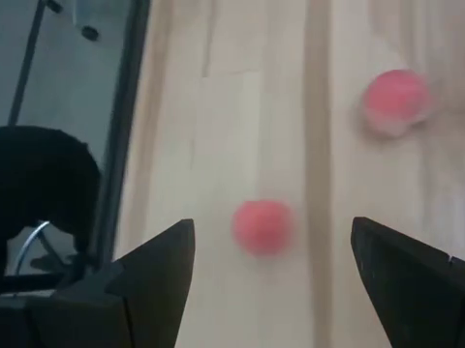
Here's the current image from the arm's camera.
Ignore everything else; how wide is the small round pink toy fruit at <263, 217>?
About 3.4cm
